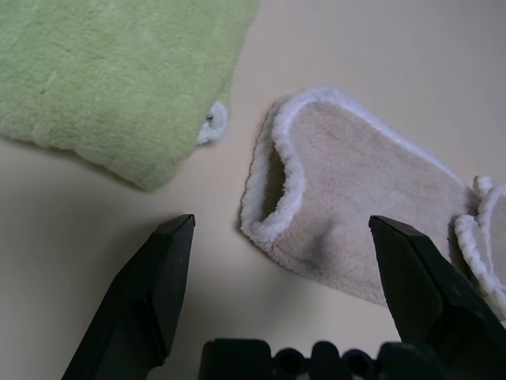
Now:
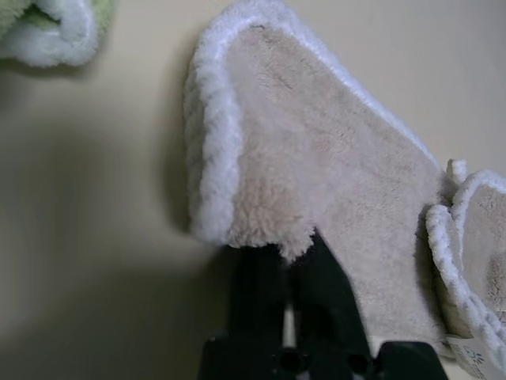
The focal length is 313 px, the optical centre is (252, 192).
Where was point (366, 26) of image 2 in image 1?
[387, 78]
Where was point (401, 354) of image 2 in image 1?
on the gripper
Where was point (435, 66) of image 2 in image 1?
[451, 98]
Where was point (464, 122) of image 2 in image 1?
[486, 142]
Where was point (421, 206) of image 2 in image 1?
[449, 216]
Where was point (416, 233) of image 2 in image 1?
[447, 238]
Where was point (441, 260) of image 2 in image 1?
[470, 258]
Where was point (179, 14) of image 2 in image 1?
[261, 100]
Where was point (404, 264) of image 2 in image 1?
hidden
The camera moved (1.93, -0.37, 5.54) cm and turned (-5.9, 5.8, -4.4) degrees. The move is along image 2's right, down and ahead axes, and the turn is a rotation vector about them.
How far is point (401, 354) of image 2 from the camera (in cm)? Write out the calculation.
Same point in image 1: it moves with the camera, so can't triangulate
Estimated depth ~ 6.0 cm
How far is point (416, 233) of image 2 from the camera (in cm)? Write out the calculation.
Same point in image 1: (447, 238)
Lens distortion: small
With the camera's turn undone = (447, 238) rotated by (5.9, -5.8, 4.4) degrees = (401, 217)
Shift in y = 217 - 233 = -16 px
Pixels from centre = 217 - 192 = 25 px
Depth = (focal length * move down - pixels from centre * move ahead) / shift = (313 * (-0.37) - 25 * 5.54) / (-16) = (-115.81 - 138.5) / (-16) = -254.31 / (-16) = 15.9 cm
